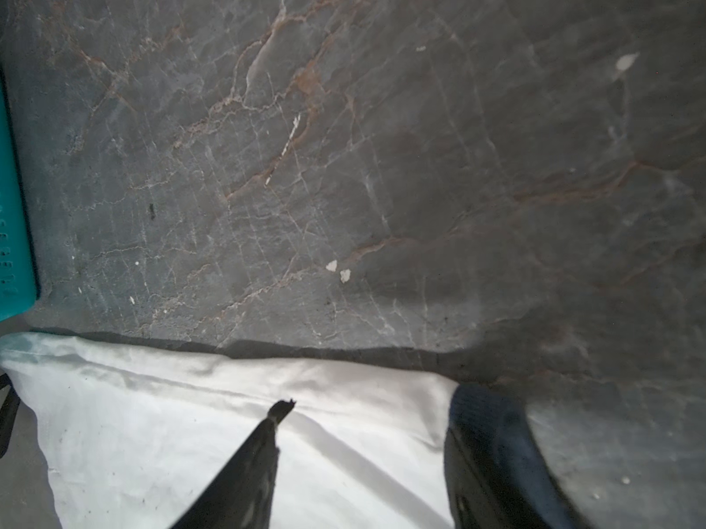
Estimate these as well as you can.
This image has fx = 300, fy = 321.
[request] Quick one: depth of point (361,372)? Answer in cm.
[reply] 13.0
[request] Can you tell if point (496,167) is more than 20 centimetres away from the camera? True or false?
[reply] false
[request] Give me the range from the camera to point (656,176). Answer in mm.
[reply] 78
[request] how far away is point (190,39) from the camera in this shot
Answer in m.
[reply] 0.150
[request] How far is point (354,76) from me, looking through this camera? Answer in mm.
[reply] 114
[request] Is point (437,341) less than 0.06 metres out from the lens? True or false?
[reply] false
